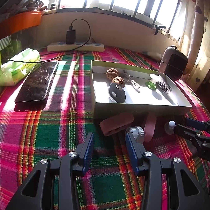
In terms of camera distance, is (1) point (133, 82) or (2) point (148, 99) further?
(1) point (133, 82)

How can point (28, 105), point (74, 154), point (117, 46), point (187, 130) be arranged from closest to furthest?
1. point (74, 154)
2. point (187, 130)
3. point (28, 105)
4. point (117, 46)

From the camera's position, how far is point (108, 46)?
0.490 metres

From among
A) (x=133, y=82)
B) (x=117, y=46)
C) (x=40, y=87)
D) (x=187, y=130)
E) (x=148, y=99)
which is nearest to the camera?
(x=187, y=130)

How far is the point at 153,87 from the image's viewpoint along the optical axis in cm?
24.9

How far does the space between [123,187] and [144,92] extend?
202mm

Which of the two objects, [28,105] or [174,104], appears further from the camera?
[174,104]

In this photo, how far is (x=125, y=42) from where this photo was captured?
49.8cm

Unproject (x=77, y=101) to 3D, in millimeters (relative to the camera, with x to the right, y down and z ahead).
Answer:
(-48, -7, 172)

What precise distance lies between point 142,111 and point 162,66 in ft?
0.912

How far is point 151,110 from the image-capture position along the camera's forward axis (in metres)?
0.156

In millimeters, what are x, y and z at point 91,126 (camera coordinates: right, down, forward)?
(-20, 32, 144)

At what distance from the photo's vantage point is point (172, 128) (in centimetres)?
14.3

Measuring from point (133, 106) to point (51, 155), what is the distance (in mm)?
132

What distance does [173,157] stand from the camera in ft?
0.405

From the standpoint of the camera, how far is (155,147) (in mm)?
134

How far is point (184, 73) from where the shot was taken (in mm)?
427

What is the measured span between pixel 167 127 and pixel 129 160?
3.69 inches

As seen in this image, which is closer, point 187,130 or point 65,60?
point 187,130

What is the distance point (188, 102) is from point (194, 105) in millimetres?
148

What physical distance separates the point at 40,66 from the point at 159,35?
679mm

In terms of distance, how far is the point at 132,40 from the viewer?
48.4 centimetres

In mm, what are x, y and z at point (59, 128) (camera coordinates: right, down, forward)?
(-67, 33, 131)
